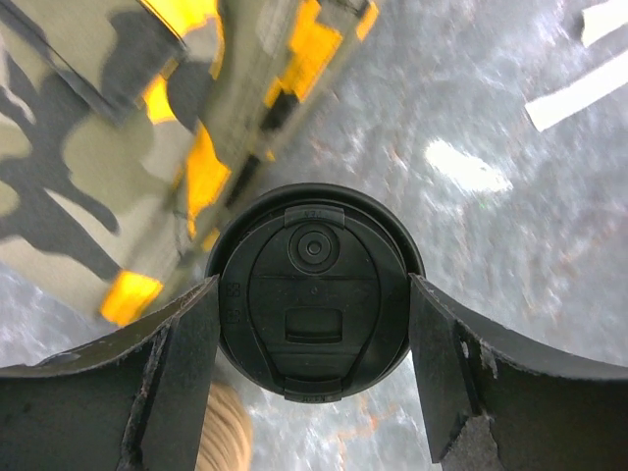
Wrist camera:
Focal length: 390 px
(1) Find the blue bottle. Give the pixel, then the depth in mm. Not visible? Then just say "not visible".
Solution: not visible
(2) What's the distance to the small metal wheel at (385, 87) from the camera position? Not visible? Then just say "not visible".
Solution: not visible
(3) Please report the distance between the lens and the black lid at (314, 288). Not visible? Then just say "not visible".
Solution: 140 millimeters.
